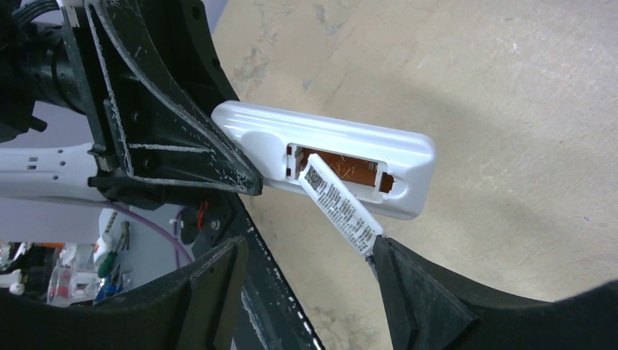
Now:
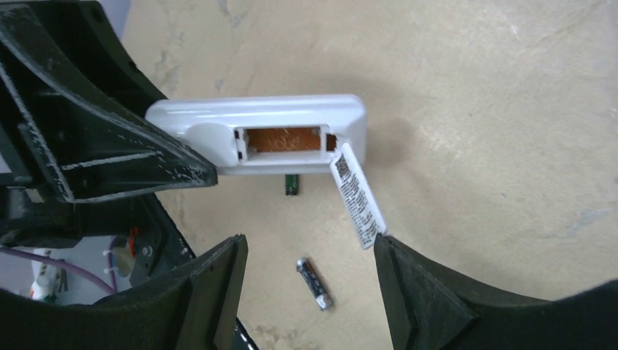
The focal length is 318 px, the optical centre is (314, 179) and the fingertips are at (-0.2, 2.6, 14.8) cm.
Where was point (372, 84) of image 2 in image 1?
[463, 103]
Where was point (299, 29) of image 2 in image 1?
[396, 44]
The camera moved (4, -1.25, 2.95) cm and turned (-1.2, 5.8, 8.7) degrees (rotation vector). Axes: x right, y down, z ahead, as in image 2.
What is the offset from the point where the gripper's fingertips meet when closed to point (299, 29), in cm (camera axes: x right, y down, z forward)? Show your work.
Match in image 1: (396, 44)
Lens distortion: small
Without the rotation = (396, 44) rotated by (1.2, -5.8, -8.7) degrees = (342, 30)
Parallax in x = 342 - 299 = 43 px
Pixels from centre = 342 - 314 = 28 px
Depth = (focal length · move right - pixels from centre · move ahead) / parallax = (318 · 4 - 28 · 2.95) / 43 = (1272 - 82.6) / 43 = 1189.4 / 43 = 27.7 cm
Right of the camera = (x - centre x) · depth / focal length = (299 - 314) · 27.7 / 318 = -1.3 cm
Down from the camera = (y - centre y) · depth / focal length = (29 - 179) · 27.7 / 318 = -13.1 cm
From the fingertips = (right, down, depth) - fingertips = (-1.3, -13.1, 27.7) - (-0.2, 2.6, 14.8) = (-1.1, -15.7, 12.9) cm
Would closing now pinch that exact spot? no
